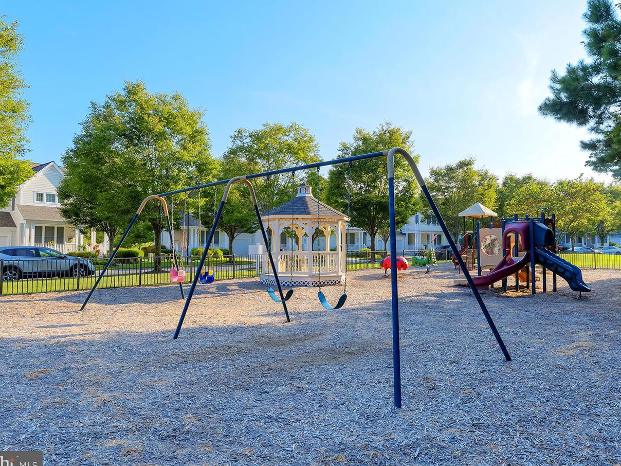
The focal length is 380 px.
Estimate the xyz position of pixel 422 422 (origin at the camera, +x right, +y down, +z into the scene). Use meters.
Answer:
(1.06, 1.79, 3.58)

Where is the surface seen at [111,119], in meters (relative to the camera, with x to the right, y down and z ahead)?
(-10.26, -5.88, 20.43)

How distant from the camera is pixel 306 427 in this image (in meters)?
3.52

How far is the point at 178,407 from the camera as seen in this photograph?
4.06 meters

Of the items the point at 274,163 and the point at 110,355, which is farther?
the point at 274,163

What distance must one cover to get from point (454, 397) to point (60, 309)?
1016 cm

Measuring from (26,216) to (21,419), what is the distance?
35.0 metres

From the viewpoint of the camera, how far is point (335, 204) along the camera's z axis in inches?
1271

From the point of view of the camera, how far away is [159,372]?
17.1 ft

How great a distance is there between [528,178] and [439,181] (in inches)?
983

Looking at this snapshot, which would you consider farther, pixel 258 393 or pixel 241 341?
pixel 241 341

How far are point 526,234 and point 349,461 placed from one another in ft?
38.4

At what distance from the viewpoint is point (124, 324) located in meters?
8.47

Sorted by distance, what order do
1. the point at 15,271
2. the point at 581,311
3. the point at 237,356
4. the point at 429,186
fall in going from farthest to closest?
the point at 429,186
the point at 15,271
the point at 581,311
the point at 237,356

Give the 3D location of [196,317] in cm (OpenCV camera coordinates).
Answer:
(-268, 198, 924)

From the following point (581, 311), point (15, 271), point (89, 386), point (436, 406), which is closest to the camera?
point (436, 406)

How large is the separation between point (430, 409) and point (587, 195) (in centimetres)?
3725

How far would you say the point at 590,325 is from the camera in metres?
7.72

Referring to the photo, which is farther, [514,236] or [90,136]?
[90,136]

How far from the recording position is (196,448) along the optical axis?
3.21 metres

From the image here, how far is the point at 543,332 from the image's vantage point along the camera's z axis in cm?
727

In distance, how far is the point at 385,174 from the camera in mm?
32109

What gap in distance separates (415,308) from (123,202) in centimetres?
1554
